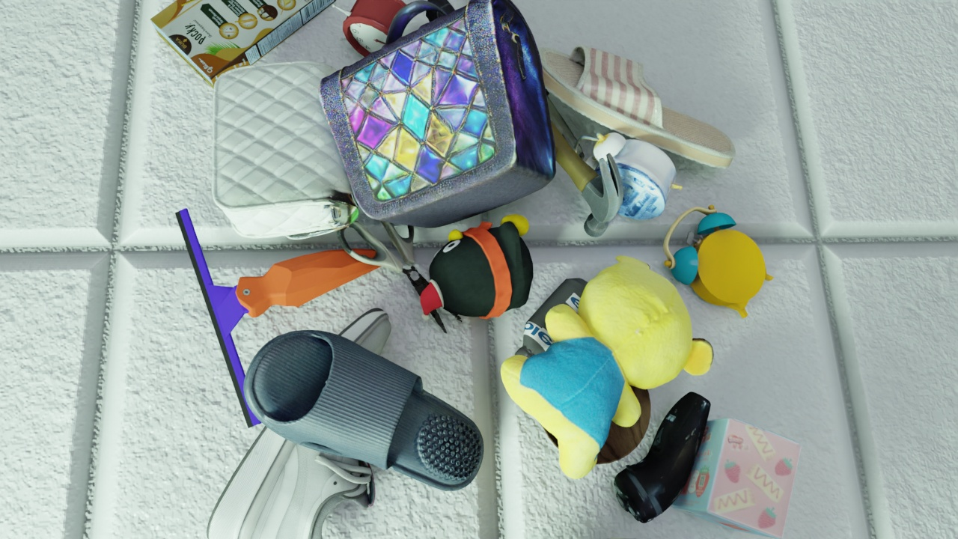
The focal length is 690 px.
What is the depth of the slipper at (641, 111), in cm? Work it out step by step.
Edges: (540, 51), (729, 163)
Physical size parallel to the image plane ≈ 25.1 cm
Size in the image = √((729 − 540)² + (163 − 51)²) = 220 px
Distance = focal length × physical size / size in the image = 690 × 25.1 / 220 = 78.7 cm
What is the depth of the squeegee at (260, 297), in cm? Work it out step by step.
Edges: (367, 264), (247, 425)
Physical size parallel to the image plane ≈ 20.9 cm
Size in the image = √((367 − 247)² + (425 − 264)²) = 201 px
Distance = focal length × physical size / size in the image = 690 × 20.9 / 201 = 71.7 cm
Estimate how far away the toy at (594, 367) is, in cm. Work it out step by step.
Edges: (522, 410), (680, 294)
Physical size parallel to the image plane ≈ 19.4 cm
Size in the image = √((680 − 522)² + (410 − 294)²) = 196 px
Distance = focal length × physical size / size in the image = 690 × 19.4 / 196 = 68.3 cm
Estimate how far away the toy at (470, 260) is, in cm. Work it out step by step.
Edges: (428, 268), (533, 268)
Physical size parallel to the image plane ≈ 10.8 cm
Size in the image = 533 − 428 = 105 px
Distance = focal length × physical size / size in the image = 690 × 10.8 / 105 = 71.0 cm
